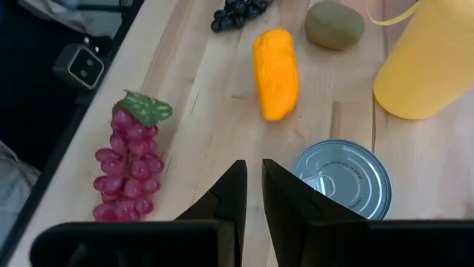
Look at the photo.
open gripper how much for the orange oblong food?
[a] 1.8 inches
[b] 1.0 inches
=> [a] 1.8 inches
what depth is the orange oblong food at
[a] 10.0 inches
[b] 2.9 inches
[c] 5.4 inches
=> [a] 10.0 inches
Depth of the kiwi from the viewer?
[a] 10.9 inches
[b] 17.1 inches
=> [a] 10.9 inches
